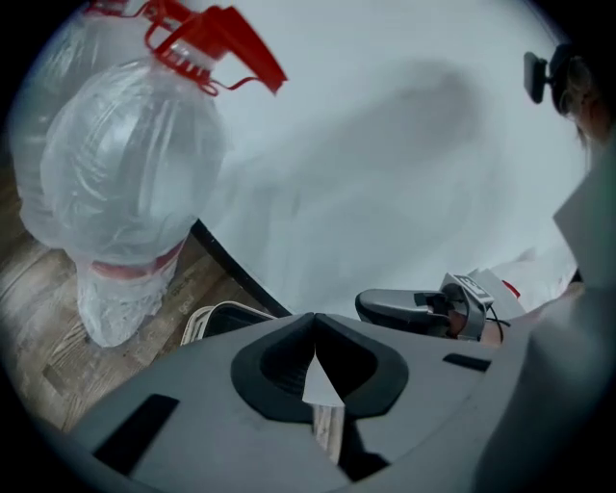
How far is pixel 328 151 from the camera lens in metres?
0.28

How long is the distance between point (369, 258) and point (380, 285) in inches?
4.60

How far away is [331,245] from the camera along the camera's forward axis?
1.290ft

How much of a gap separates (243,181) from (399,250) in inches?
18.12

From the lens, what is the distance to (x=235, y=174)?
33.5cm

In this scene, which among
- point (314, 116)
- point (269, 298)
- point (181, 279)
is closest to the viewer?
point (314, 116)

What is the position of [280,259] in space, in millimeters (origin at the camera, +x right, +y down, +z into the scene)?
(-87, 42, 446)

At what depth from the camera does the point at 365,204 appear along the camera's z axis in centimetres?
32.6

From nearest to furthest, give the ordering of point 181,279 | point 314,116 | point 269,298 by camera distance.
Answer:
point 314,116 → point 181,279 → point 269,298

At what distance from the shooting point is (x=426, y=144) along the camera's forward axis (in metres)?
0.23

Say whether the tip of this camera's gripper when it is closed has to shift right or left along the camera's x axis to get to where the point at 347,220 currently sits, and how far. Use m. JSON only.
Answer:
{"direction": "right", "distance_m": 0.091}

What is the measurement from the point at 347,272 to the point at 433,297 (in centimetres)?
29.8

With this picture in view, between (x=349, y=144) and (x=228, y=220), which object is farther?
(x=228, y=220)

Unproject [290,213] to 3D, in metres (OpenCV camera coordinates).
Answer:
(-0.047, -0.085, 0.368)

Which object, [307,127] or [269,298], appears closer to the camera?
[307,127]

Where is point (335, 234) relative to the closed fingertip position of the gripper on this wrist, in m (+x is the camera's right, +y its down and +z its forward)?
(0.063, -0.084, 0.267)

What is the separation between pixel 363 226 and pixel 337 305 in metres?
0.31

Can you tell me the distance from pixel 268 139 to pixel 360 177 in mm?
229

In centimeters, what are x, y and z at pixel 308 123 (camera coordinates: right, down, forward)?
(0.0, -26.3, 25.7)

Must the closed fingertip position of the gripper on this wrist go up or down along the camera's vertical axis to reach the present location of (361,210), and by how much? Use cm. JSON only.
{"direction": "up", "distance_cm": 14.0}

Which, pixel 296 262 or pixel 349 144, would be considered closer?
pixel 349 144

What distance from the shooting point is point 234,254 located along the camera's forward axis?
46.8 centimetres

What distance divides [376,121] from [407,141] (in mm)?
79

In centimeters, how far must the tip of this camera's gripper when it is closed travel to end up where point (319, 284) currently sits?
36.8

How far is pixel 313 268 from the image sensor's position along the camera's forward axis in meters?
0.44

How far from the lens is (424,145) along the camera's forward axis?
0.23 meters

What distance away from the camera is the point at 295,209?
1.186 feet
